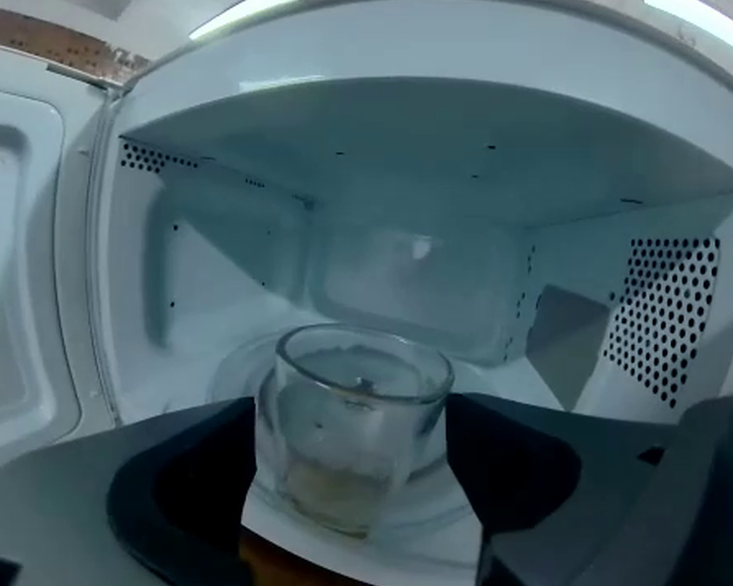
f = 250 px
Measure how far pixel column 146, row 166 and pixel column 191, row 207 are from each other. Report lengths in cm.
5.4
Work out how far pixel column 545, row 74 is from the camera's viewpoint. Report lengths in cm.
6.3
How much further from the camera does pixel column 140, row 376 appear to be than pixel column 146, row 166 (cm)?
2.1
Which is closer: pixel column 177, row 171, pixel column 184, row 235?
pixel column 177, row 171
Distance of pixel column 191, row 207 from the lens (cm)?
16.6
From where this photo was taken, how far away is pixel column 191, row 271 (cm)?
18.4
